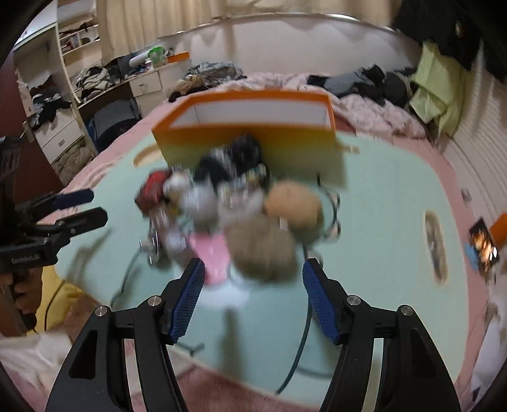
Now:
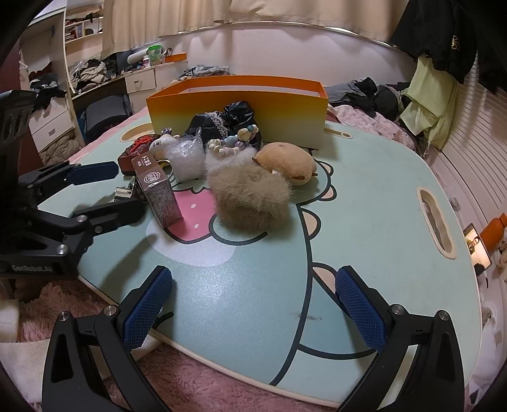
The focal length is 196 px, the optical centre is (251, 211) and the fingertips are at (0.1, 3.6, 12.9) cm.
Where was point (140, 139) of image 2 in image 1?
[153, 177]
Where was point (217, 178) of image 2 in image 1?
[229, 233]
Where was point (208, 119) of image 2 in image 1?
[216, 163]
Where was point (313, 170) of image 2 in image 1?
[318, 212]
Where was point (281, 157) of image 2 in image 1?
[287, 208]
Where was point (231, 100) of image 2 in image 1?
[237, 134]
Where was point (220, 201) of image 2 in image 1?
[234, 255]
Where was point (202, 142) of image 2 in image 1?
[213, 186]
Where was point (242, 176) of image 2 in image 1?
[252, 233]
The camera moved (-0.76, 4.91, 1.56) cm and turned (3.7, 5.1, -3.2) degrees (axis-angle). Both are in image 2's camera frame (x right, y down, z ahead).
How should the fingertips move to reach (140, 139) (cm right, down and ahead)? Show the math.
Same point in image 1: (153, 177)
Lens distortion: too large to triangulate
Depth by eye: about 19.2 cm
Right of the camera: about -13.1 cm
Down from the camera: about -8.5 cm
From the fingertips = (right, down, depth) - fingertips = (-13.1, -8.5, 19.2) - (0.1, 3.6, 12.9) = (-13.2, -12.1, 6.3) cm
Would closing now pinch that exact spot? no
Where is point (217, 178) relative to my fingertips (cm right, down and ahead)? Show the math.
Same point in image 1: (229, 233)
Lens distortion: small
Without the rotation = (229, 233) rotated by (-3.7, -5.1, 3.2) degrees = (209, 245)
Disparity in y = 245 - 178 = 67 px
Pixels from centre = 245 - 211 = 34 px
Depth = (focal length * move down - pixels from centre * move ahead) / disparity = (196 * 4.91 - 34 * 1.56) / 67 = (962.36 - 53.04) / 67 = 909.32 / 67 = 13.6 cm
Right of the camera = (x - centre x) * depth / focal length = (217 - 251) * 13.6 / 196 = -2.4 cm
Down from the camera = (y - centre y) * depth / focal length = (178 - 211) * 13.6 / 196 = -2.3 cm
From the fingertips = (right, down, depth) - fingertips = (-2.4, -2.3, 13.6) - (0.1, 3.6, 12.9) = (-2.5, -5.9, 0.7) cm
Would closing now pinch that exact spot? no
